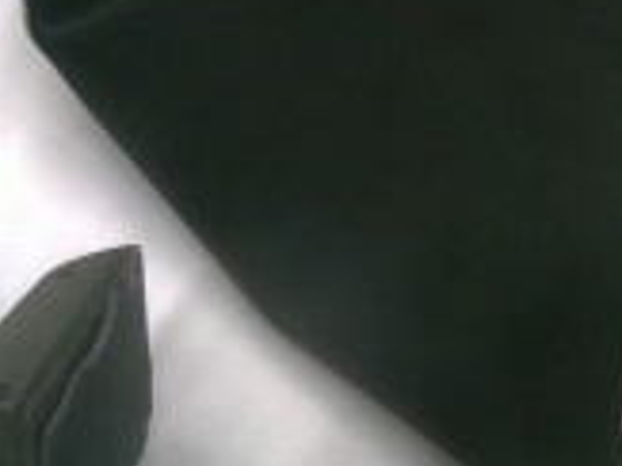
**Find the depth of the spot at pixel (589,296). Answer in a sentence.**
The camera's distance to the spot at pixel (589,296) comes out to 9.9 cm.

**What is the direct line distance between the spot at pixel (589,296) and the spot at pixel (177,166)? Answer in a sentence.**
From the spot at pixel (589,296) to the spot at pixel (177,166) it is 5.2 cm.

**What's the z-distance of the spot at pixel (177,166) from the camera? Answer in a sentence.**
Looking through the camera, the spot at pixel (177,166) is about 10.1 cm away.

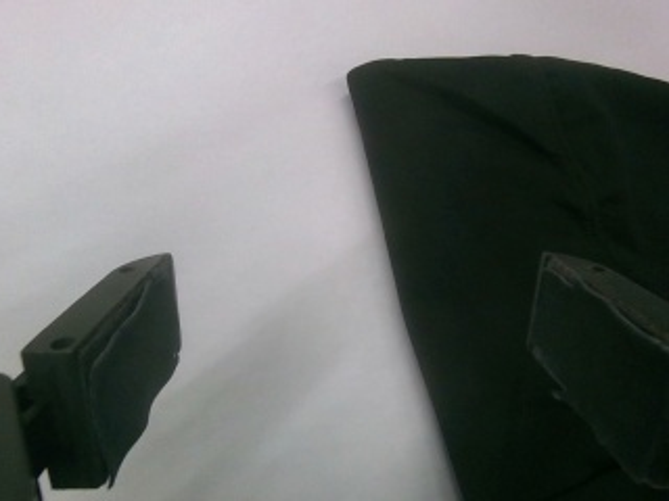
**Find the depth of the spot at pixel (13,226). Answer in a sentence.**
The camera's distance to the spot at pixel (13,226) comes out to 14.5 cm.

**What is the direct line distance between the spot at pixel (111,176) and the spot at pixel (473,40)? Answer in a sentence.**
From the spot at pixel (111,176) to the spot at pixel (473,40) it is 20.0 cm.

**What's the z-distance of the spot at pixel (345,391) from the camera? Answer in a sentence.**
Looking through the camera, the spot at pixel (345,391) is about 14.1 cm away.

